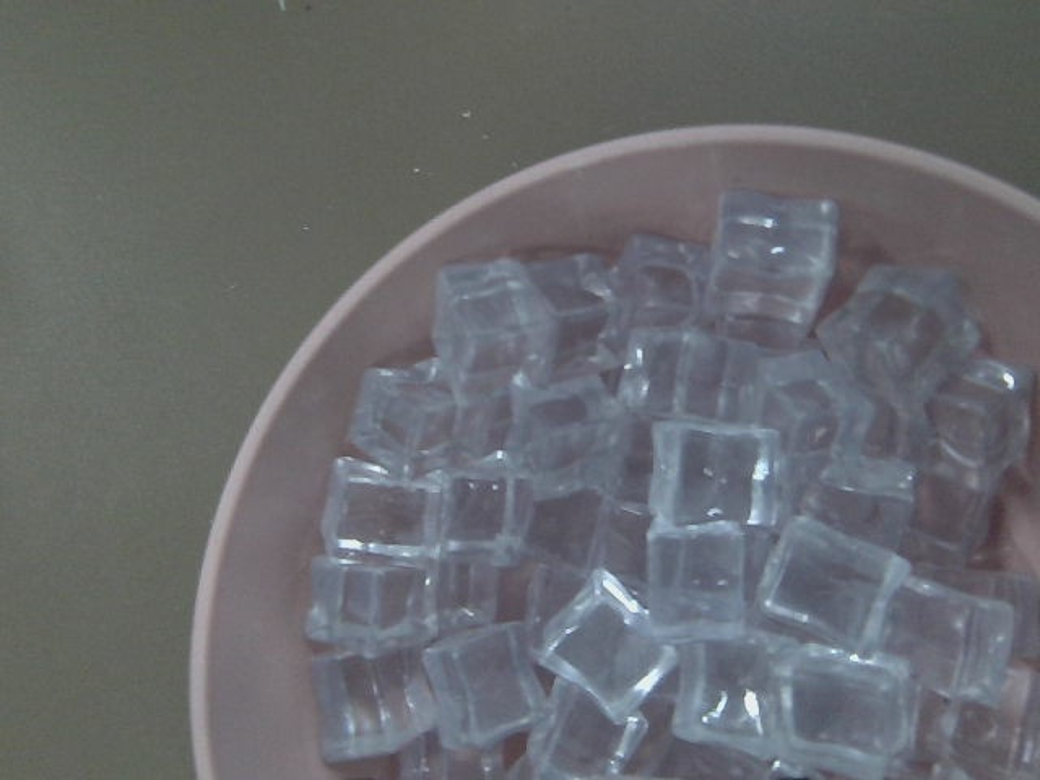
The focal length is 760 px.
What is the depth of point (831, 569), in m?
0.163
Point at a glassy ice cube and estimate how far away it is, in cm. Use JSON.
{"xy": [602, 645], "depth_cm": 17.1}
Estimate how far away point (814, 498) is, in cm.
16.7
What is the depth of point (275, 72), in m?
0.270
